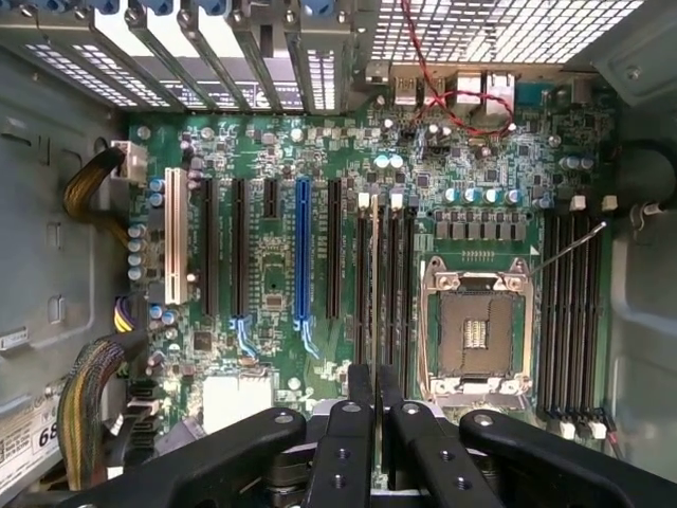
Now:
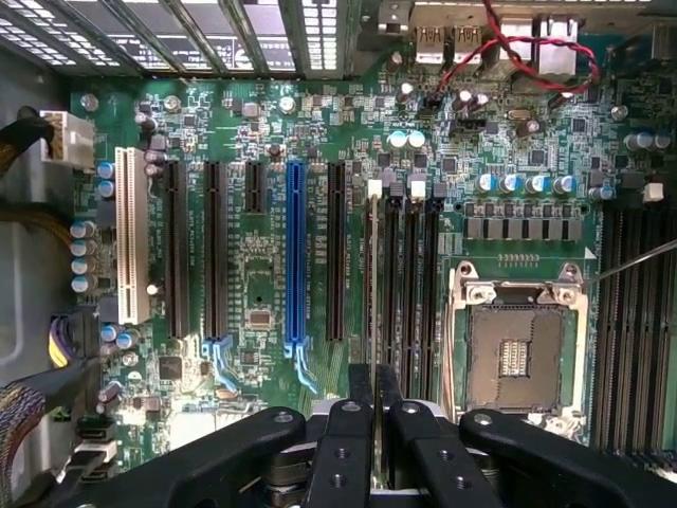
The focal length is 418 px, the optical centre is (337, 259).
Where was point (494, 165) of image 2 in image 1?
[458, 181]
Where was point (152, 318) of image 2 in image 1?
[189, 300]
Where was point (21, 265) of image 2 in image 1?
[94, 257]
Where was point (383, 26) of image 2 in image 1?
[369, 79]
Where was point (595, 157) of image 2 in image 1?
[536, 175]
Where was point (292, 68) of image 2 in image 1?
[300, 106]
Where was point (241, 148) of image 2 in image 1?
[260, 168]
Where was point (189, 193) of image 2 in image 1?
[220, 202]
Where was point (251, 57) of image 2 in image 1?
[268, 98]
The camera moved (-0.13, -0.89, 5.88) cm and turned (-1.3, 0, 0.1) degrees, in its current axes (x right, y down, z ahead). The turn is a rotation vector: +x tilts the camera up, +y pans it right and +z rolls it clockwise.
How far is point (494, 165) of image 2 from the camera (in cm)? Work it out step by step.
Match in image 1: (458, 181)
Lens distortion: small
With the camera's turn undone = (458, 181) rotated by (1.3, 0, -0.1) degrees = (458, 171)
Disparity in x = 458 - 494 = -36 px
Pixels from centre = 458 - 337 = 121 px
Depth = (focal length * move right - pixels from centre * move ahead) / disparity = (418 * (-0.13) - 121 * 5.88) / (-36) = (-54.34 - 711.48) / (-36) = -765.82 / (-36) = 21.3 cm
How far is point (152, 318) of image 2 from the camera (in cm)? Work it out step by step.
Match in image 1: (189, 300)
Lens distortion: small
With the camera's turn undone = (189, 300) rotated by (1.3, 0, -0.1) degrees = (189, 291)
Disparity in x = 189 - 152 = 37 px
Pixels from centre = 189 - 337 = -148 px
Depth = (focal length * move right - pixels from centre * move ahead) / disparity = (418 * (-0.13) - (-148) * 5.88) / 37 = (-54.34 - (-870.24)) / 37 = 815.9 / 37 = 22.1 cm
